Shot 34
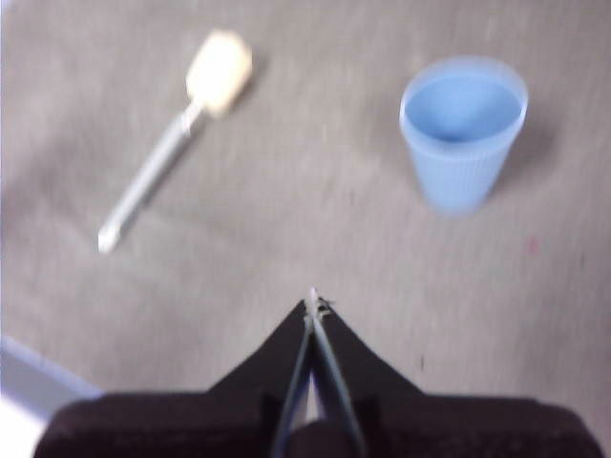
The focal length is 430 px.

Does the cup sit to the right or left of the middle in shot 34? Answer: right
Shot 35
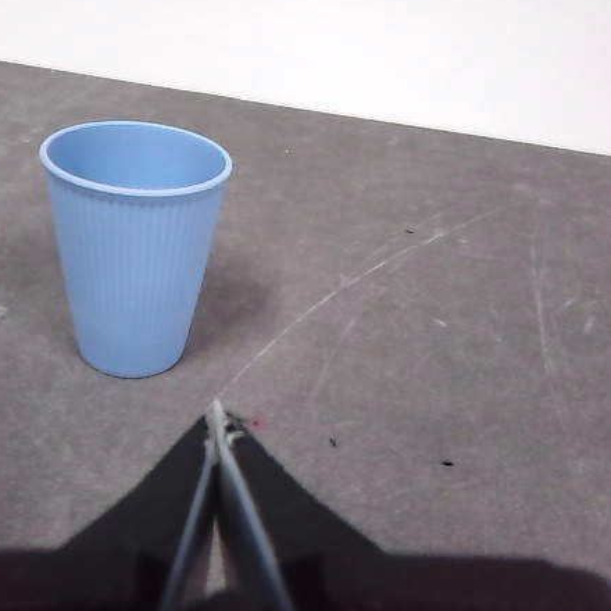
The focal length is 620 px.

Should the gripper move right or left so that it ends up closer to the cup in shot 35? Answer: left
